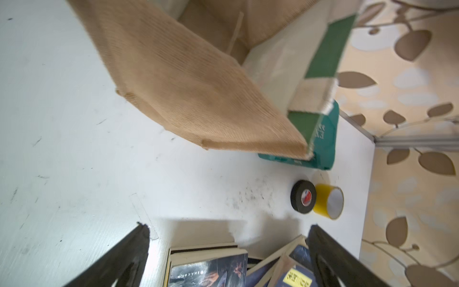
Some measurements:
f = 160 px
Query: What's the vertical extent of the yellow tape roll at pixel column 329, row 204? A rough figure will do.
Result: It stands 49 mm high.
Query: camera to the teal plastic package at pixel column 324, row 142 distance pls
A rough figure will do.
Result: About 433 mm.
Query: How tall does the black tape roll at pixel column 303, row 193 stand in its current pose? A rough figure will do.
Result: I'd say 20 mm.
